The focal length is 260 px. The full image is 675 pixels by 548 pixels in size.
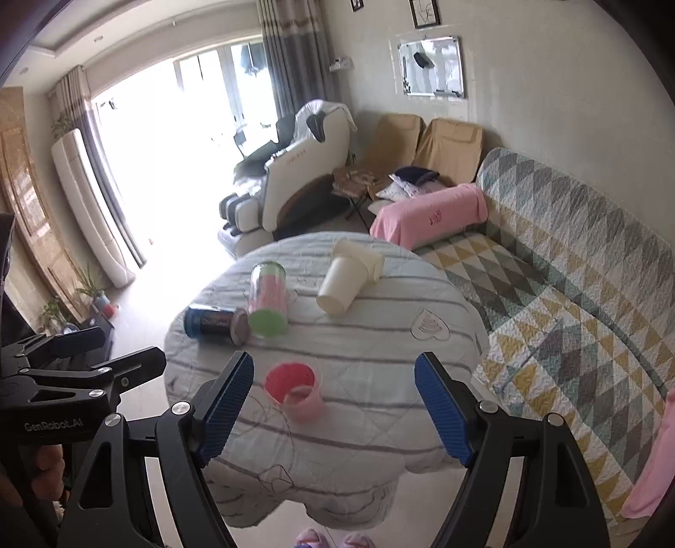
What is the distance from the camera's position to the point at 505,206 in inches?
39.63

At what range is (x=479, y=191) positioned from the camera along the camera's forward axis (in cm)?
109.5

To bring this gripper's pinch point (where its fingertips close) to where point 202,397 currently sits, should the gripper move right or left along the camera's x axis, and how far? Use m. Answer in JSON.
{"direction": "left", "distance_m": 0.051}

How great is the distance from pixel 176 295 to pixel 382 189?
170.1 centimetres

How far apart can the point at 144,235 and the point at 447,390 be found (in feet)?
11.029

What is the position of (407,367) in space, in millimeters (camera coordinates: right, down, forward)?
(104, 111, 345)

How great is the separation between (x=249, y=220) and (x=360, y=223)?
900 mm

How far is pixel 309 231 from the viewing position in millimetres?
2148

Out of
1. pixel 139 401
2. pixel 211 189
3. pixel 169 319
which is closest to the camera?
pixel 139 401

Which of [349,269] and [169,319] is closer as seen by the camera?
[349,269]

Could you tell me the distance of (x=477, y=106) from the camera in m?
1.057

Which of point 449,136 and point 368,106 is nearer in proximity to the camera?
point 449,136

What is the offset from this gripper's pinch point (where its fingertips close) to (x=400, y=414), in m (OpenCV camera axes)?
(0.084, 0.122, 0.166)

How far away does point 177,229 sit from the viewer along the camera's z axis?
2.693 m

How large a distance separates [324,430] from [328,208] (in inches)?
81.98

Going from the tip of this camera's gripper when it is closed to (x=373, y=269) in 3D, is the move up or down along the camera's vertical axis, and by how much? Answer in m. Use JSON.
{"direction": "up", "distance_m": 0.071}

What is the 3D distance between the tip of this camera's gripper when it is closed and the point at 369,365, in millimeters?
247

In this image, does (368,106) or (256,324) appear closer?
(256,324)

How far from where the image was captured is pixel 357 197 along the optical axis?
174.1 centimetres

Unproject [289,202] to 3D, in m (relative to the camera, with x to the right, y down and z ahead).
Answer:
(-0.328, -0.649, 1.867)

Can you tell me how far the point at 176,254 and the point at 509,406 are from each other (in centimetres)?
280.9

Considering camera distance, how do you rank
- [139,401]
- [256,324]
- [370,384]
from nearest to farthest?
[370,384]
[256,324]
[139,401]

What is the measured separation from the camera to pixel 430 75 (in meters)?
1.197

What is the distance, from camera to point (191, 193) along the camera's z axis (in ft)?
8.290

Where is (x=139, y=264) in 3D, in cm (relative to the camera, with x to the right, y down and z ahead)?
(-212.0, -26.2, 226.6)

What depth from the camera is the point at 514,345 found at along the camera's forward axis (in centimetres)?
68.0
